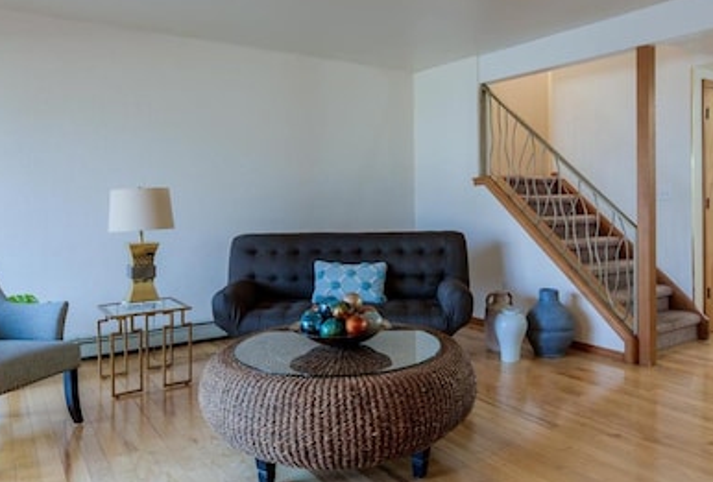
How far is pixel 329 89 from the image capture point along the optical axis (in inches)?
218

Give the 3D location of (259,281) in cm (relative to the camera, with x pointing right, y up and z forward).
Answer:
(-71, -30, 455)

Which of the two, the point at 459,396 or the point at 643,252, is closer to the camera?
the point at 459,396

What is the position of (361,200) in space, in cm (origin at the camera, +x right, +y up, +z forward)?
(6, 40, 577)

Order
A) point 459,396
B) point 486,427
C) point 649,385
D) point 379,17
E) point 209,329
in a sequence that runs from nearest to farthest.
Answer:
1. point 459,396
2. point 486,427
3. point 649,385
4. point 379,17
5. point 209,329

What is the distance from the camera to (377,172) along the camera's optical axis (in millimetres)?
5849

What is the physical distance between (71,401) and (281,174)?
104 inches

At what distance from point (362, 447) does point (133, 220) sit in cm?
223

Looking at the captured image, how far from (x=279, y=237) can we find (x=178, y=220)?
86cm

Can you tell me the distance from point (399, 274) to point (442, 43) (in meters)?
1.95

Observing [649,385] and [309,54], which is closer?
[649,385]

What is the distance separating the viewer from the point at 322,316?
2.65 meters

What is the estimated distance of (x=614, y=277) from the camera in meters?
4.85

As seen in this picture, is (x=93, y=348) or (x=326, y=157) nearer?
(x=93, y=348)

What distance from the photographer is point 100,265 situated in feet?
15.0

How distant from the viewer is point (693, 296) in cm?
478

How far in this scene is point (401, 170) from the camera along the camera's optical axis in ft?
19.7

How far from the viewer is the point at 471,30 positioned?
4445mm

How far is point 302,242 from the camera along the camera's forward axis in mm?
4647

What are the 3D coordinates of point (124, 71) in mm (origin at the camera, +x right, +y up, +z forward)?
(-1715, 1276, 4646)

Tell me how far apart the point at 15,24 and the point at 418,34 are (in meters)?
2.80

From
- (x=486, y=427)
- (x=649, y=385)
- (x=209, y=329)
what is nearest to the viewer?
(x=486, y=427)

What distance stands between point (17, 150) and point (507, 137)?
4064 mm
